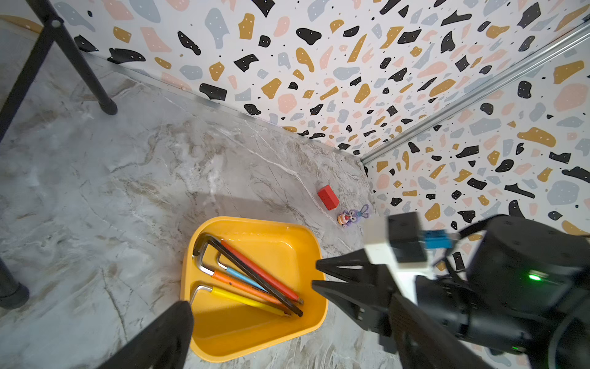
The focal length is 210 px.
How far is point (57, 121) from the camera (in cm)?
26.3
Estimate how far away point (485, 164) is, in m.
0.62
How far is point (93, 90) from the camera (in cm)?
25.8
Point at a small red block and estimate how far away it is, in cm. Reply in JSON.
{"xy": [328, 197], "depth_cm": 55.4}
